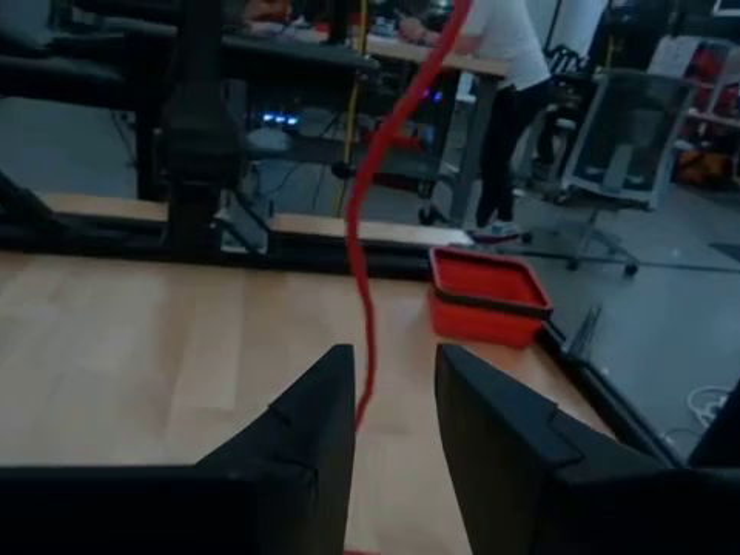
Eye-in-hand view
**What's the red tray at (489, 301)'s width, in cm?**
11.4 cm

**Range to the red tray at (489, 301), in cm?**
Roughly 46.3 cm.

